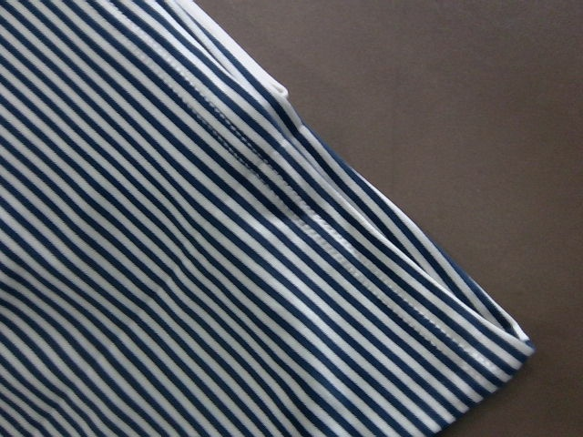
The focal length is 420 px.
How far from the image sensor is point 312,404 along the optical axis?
16.9cm

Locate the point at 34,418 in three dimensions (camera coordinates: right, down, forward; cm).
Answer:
(-11.1, 8.6, 17.9)

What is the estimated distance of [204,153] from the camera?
17.2 centimetres

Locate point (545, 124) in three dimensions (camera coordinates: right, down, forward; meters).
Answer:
(0.103, -0.038, 0.171)

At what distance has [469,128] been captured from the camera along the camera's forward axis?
0.173m

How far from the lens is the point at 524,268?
0.554 feet

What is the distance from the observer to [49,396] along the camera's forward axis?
0.586 feet

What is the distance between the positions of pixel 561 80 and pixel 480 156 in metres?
0.045

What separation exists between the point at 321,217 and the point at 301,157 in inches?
1.00

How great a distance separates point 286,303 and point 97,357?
0.085 meters

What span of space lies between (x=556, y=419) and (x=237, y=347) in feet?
0.426

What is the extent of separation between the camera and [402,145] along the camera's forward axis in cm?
17.4

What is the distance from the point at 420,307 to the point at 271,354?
0.207 ft

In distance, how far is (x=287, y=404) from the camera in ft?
0.561

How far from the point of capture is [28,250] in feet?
0.577

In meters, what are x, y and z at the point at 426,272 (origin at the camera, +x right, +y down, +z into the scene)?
(0.054, 0.022, 0.169)

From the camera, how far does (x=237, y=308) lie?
0.173 metres

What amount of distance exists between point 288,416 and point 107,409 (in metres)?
0.076
